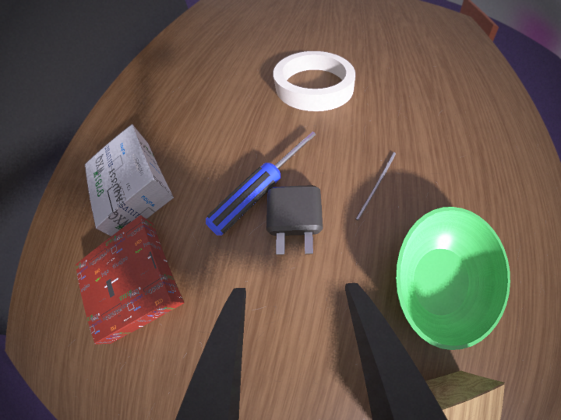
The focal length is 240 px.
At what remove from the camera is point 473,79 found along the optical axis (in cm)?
26.5

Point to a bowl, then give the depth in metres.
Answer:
(453, 278), 0.164 metres

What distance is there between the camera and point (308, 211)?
0.619ft

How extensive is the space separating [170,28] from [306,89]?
1.613 feet

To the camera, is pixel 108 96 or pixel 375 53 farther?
pixel 108 96

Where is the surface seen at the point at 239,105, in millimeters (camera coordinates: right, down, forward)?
(-50, -127, 275)

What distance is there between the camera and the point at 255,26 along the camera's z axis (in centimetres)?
37.4

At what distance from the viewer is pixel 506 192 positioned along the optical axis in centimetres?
18.9

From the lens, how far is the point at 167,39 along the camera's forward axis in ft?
1.361

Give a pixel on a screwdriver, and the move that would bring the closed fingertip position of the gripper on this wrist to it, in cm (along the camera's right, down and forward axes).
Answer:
(248, 193), offset (-3.6, -6.4, 4.9)

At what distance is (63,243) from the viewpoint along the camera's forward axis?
0.753 feet

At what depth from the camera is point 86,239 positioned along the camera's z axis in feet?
0.743

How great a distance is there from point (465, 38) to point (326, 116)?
44.7 centimetres

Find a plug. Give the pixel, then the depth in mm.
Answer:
(294, 214), 189 mm

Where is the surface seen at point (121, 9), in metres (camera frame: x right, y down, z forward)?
(-0.397, -0.503, 0.371)

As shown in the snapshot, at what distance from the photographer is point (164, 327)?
180 millimetres

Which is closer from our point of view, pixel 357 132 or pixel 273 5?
pixel 357 132

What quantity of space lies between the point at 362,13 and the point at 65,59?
62.7 centimetres

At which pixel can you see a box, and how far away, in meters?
[126, 282], 0.175 meters

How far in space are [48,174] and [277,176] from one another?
0.491 meters

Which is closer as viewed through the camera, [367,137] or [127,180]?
[127,180]
